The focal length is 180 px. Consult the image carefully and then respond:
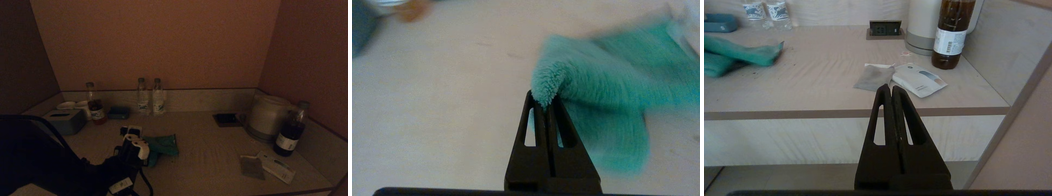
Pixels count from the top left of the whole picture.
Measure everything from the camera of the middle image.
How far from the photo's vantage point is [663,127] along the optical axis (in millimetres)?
188

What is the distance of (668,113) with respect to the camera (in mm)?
191

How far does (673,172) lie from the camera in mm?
170

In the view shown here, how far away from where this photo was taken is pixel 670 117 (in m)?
0.190

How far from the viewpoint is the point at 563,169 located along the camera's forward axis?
2.81 inches

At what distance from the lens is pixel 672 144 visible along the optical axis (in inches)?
7.12

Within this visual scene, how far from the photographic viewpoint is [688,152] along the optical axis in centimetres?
17.6

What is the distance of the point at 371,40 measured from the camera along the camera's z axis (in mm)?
339
